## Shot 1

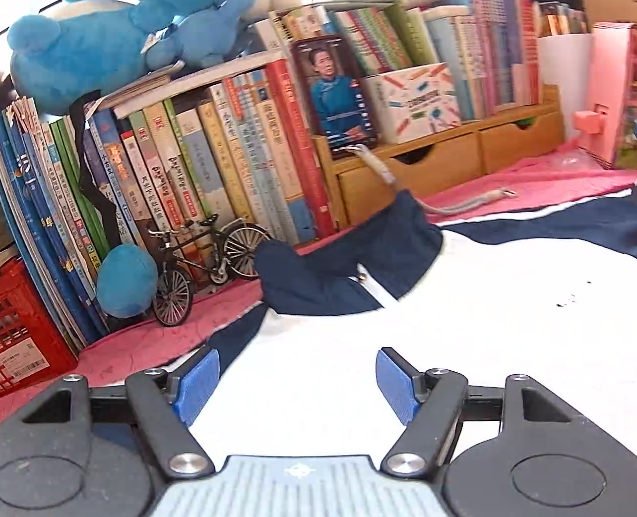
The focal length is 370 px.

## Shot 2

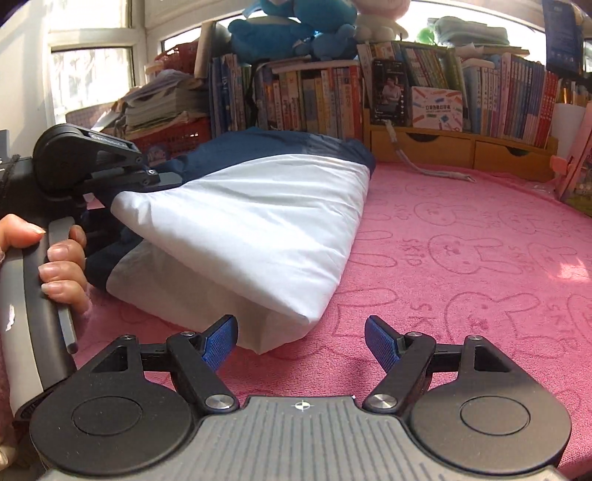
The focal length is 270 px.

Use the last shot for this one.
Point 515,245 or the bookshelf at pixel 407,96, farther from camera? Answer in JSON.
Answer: {"answer": "bookshelf at pixel 407,96"}
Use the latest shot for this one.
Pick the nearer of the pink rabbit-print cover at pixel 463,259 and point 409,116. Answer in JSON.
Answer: {"answer": "pink rabbit-print cover at pixel 463,259"}
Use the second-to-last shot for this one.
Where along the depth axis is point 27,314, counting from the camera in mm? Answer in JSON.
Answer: {"answer_mm": 300}
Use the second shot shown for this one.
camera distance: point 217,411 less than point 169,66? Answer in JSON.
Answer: {"answer": true}
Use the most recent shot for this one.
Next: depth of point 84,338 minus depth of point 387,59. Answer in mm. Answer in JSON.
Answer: {"answer_mm": -315}
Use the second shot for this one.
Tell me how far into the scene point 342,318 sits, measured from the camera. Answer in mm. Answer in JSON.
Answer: {"answer_mm": 191}
